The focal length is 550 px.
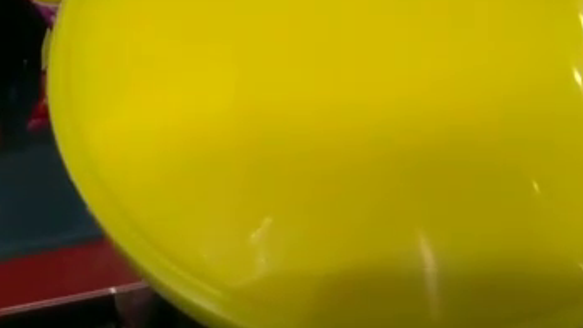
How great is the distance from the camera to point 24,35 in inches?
22.34

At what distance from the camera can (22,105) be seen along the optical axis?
21.48 inches

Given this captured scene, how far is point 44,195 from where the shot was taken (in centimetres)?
42.1

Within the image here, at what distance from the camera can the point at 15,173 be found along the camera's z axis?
45.7 centimetres

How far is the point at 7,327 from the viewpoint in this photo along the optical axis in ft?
2.643
